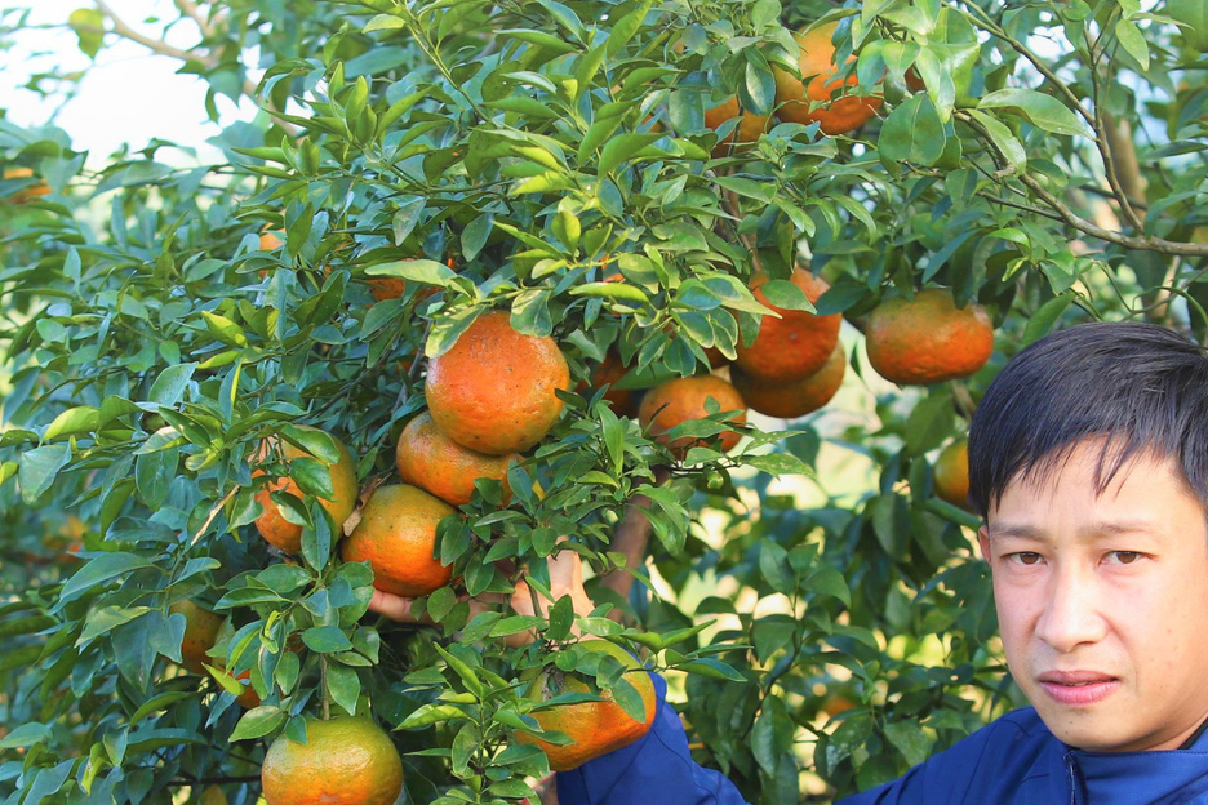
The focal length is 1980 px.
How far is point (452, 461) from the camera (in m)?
1.479
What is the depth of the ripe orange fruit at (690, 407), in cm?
163.6
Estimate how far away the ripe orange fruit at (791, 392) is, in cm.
184.3
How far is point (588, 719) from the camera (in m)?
1.584
